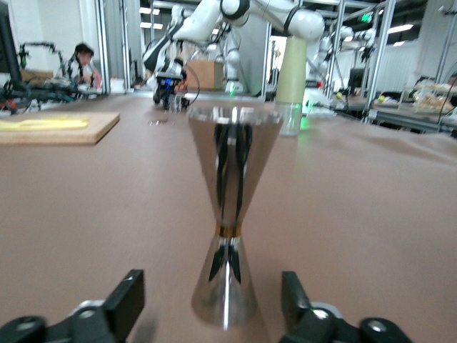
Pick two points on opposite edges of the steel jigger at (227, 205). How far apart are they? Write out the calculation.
Actual span ~ 12.2 cm
Opposite edges: (217, 326), (236, 106)
Apparent span = sqrt((236 - 217)**2 + (326 - 106)**2) = 221 px
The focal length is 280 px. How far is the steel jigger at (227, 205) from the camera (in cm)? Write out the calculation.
Distance from the camera = focal length * actual span / apparent span = 280 * 12.2 / 221 = 15.5 cm
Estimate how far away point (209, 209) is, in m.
0.289
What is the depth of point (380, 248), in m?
0.237
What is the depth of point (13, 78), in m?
1.171
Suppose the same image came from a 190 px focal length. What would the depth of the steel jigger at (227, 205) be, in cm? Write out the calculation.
Distance from the camera = focal length * actual span / apparent span = 190 * 12.2 / 221 = 10.5 cm
